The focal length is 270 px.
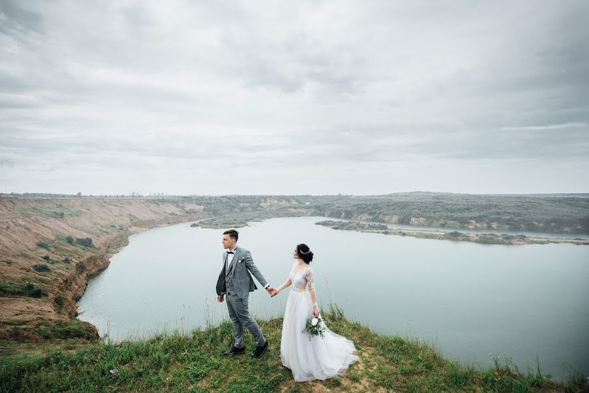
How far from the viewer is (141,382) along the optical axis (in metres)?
4.43

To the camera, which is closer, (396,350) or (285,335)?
(285,335)

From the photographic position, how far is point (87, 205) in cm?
4303

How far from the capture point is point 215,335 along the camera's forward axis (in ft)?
19.2

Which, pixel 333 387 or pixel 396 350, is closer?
pixel 333 387

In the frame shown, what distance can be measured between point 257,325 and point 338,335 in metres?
1.92

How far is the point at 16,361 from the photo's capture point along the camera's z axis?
498 cm

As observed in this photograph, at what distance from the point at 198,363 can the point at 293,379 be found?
1.80 meters

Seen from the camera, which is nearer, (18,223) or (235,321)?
(235,321)

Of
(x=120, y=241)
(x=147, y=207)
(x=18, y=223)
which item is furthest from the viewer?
(x=147, y=207)

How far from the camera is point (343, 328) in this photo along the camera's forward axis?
6.64m

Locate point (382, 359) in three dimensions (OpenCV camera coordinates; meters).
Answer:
(1.73, 3.23, 5.25)

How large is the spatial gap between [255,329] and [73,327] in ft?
29.4

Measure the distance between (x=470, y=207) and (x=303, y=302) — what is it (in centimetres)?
6377

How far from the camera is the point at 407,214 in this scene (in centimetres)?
5862

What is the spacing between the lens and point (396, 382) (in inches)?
179

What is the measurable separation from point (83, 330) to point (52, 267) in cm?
990

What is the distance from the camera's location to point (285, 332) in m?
4.61

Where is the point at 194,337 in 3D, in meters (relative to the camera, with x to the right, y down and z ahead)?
(-2.18, 3.09, 5.82)

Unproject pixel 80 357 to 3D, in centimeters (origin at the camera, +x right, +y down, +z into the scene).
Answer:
(-403, 303, 501)

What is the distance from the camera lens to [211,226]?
159 ft

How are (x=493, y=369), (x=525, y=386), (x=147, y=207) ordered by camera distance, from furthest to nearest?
(x=147, y=207)
(x=493, y=369)
(x=525, y=386)

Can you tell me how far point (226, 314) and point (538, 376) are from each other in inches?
441
